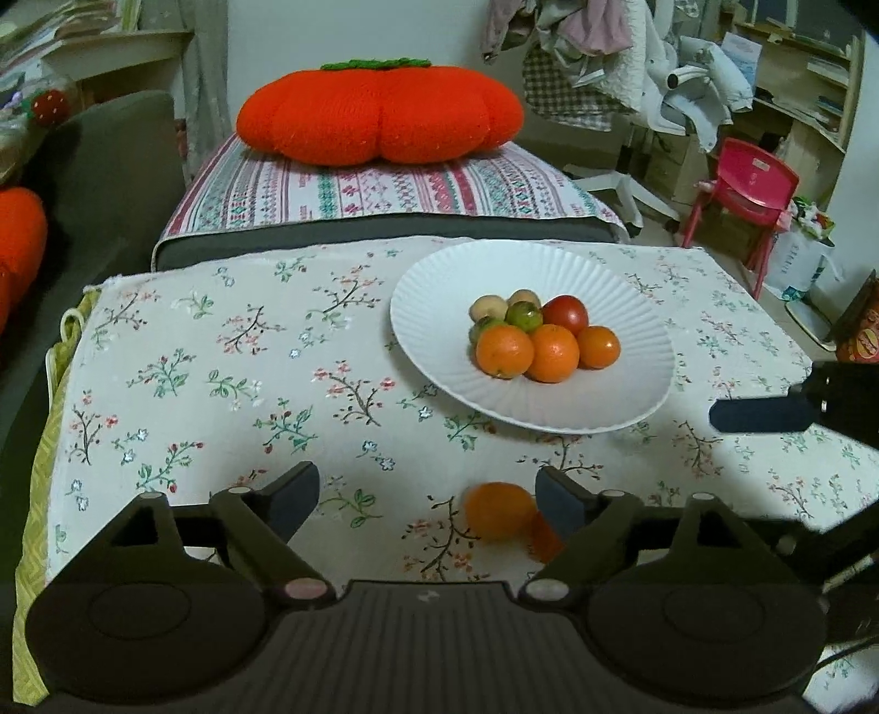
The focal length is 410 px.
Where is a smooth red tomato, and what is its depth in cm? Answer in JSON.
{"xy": [563, 311], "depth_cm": 29.2}
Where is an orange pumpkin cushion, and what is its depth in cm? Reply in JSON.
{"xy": [398, 112], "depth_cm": 35.1}
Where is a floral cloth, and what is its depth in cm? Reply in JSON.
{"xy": [212, 378], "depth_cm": 26.5}
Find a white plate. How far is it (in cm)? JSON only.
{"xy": [432, 298], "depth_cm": 30.6}
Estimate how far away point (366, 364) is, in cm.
29.0
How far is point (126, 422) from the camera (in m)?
0.224
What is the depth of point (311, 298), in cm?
33.3
